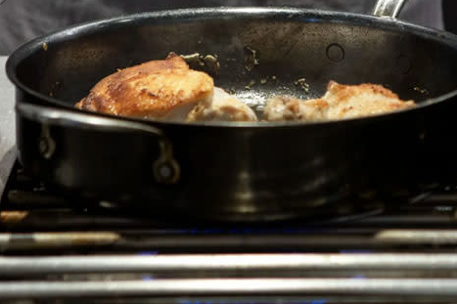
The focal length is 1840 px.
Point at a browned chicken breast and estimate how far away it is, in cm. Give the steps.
Position in the image: (164, 94)
Opposite edges: (92, 89), (253, 112)
Apparent size = √((253 − 92)² + (112 − 89)²) = 163 px
Actual size ≈ 10.9 cm
Depth = focal length × actual size ÷ apparent size = 1840 × 10.9 ÷ 163 = 123.0 cm
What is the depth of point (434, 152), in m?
1.175
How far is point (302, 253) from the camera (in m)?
1.128
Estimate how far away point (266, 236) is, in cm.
114.5
